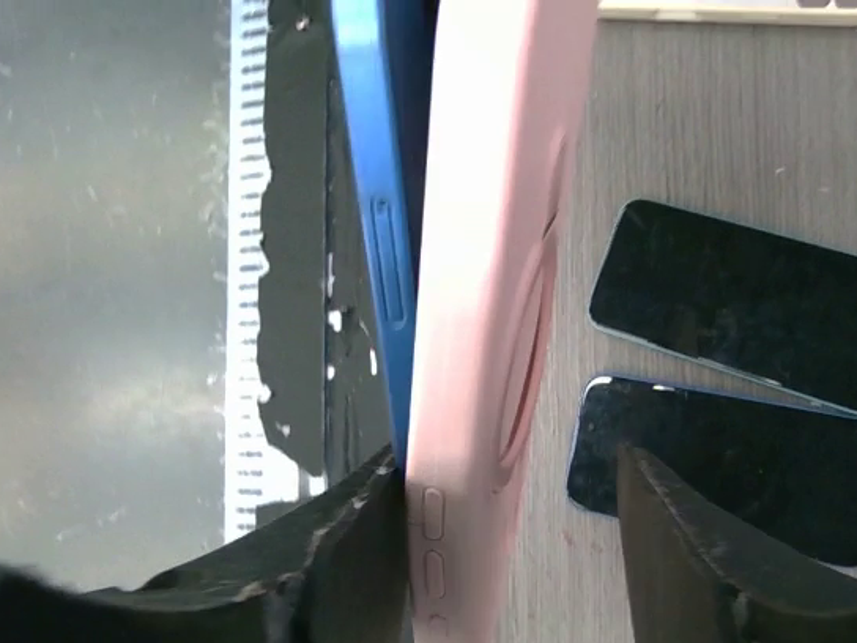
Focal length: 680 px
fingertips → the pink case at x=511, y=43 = 9 cm
